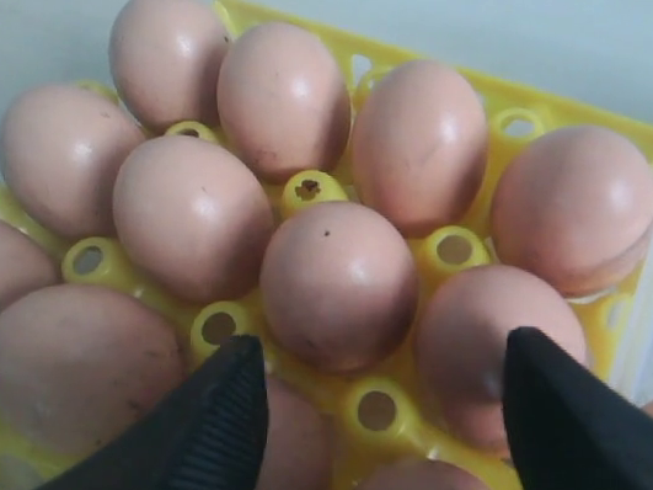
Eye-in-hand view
Which side of the yellow tray @ (529,111) do I nudge, left or right, so it ends up farther from the middle of the image?
=> left
Which side of the photo is the brown egg @ (576,200) on, left or right?
=> right
Which word, left or right, makes 'the brown egg @ (576,200) is not to the ___ of the gripper' true from the camera's view?
=> left
